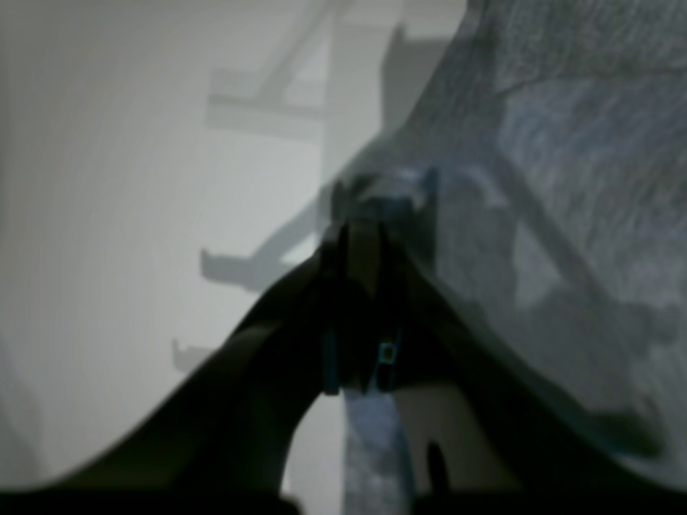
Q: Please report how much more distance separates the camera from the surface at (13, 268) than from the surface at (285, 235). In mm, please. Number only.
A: 37
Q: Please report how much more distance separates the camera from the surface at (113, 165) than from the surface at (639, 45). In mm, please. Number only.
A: 62
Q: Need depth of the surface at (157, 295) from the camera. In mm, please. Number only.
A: 184
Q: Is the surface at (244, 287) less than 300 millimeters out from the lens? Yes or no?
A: yes
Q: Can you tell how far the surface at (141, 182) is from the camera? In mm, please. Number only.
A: 181
